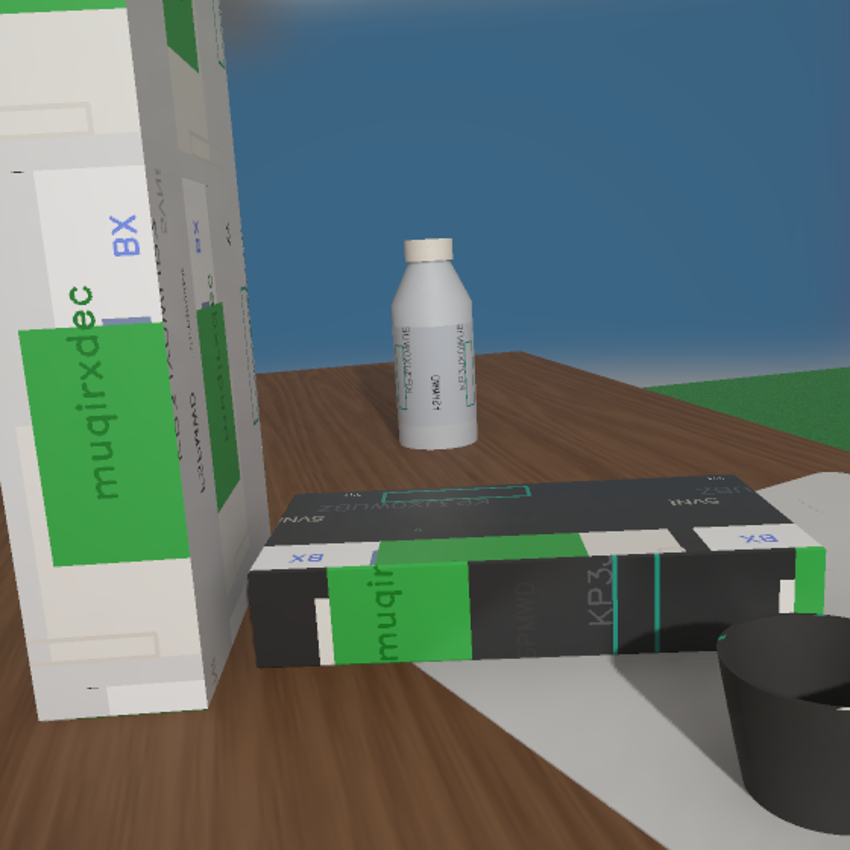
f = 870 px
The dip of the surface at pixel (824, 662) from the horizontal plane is 79 degrees.
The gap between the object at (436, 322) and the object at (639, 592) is 19.9 centimetres.
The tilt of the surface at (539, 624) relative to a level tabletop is 90 degrees.
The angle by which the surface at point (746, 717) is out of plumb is 11 degrees.
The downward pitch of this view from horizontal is 12 degrees.
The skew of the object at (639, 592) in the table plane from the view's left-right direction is 1 degree.
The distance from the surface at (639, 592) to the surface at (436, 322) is 29.5 centimetres.
